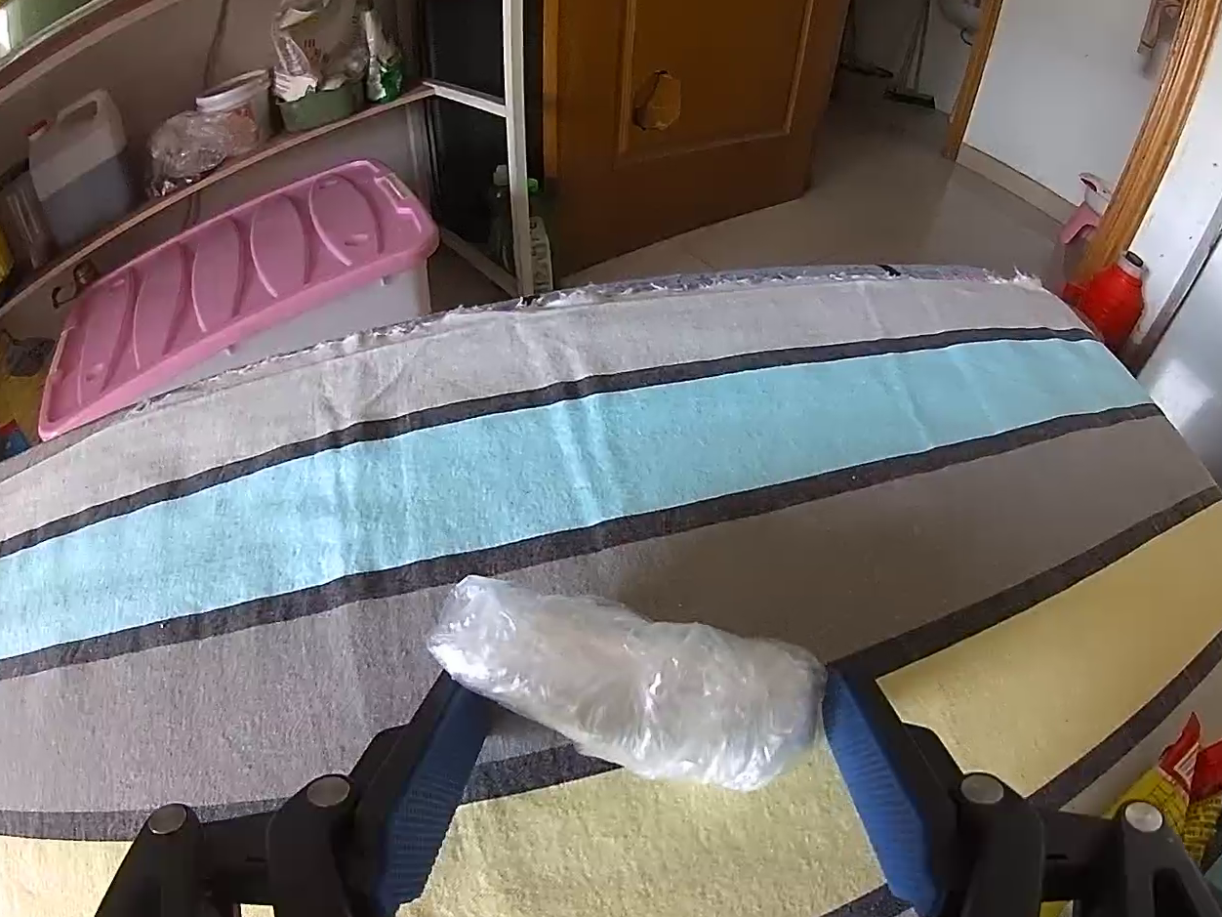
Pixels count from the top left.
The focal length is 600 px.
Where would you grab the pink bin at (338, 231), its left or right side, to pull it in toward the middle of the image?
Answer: Right
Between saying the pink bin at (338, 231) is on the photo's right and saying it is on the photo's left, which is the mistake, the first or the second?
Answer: The first
